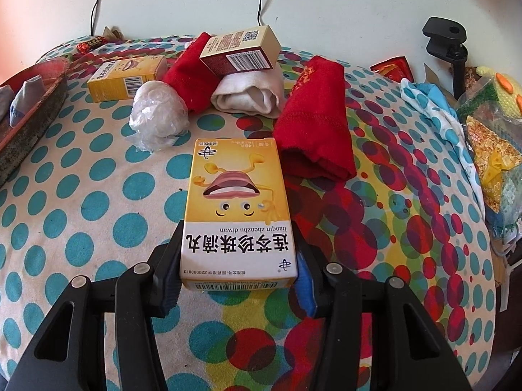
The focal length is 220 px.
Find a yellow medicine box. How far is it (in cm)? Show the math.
Pixel: (237, 199)
Edges: (184, 215), (289, 214)
Span in pixels = sqrt((289 - 184)^2 + (215 - 214)^2) = 105 px
Physical span: about 5.0 cm
Depth = focal length * physical span / span in pixels = 220 * 5.0 / 105 = 10.5 cm
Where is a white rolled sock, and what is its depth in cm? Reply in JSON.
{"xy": [249, 93], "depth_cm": 17.6}
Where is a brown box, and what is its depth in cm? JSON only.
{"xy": [240, 50], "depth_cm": 15.3}
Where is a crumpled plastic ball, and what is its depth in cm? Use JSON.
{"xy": [158, 113], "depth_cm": 15.2}
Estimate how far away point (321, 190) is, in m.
0.15
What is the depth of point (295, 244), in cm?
9.3
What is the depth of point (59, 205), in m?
0.13
